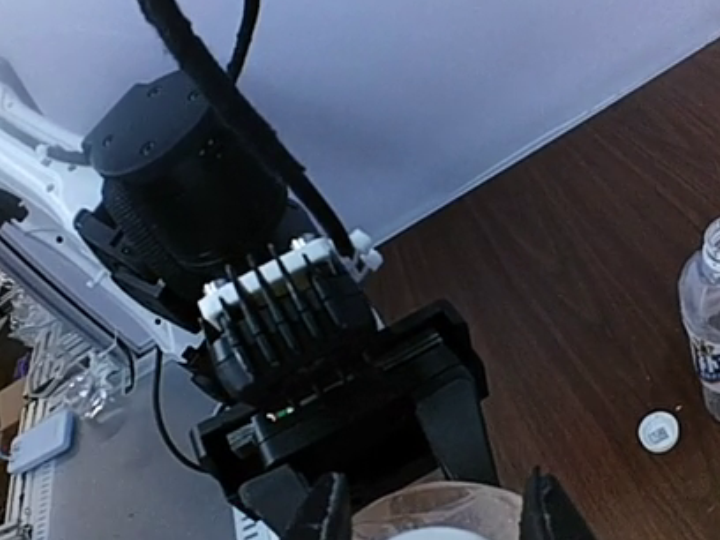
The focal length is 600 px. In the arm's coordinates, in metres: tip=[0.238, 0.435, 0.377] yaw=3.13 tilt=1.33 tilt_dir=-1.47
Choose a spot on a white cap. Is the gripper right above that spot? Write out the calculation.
White cap: at (657, 429)
Going straight down, the gripper lands: below the image
Gap right in the image ≈ 0.029 m
Gap up in the image ≈ 0.163 m
Image right, in the arm's axes = (cos(yaw), sin(yaw)) = (cos(3.13), sin(3.13)) = (-1.000, 0.012)
Image up, in the arm's axes = (-sin(yaw), cos(yaw)) = (-0.012, -1.000)
Move = gap right × image right + gap up × image up = 0.029 × (-1.000, 0.012) + 0.163 × (-0.012, -1.000) = (-0.031, -0.163) m
Goal = tip + move = (0.238, 0.435) + (-0.031, -0.163) = (0.207, 0.272) m
Distance to move = √((-0.031)² + (-0.163)²) = 0.166 m
Lined up (within 0.02 m)? 0.166 ≥ 0.02, so no
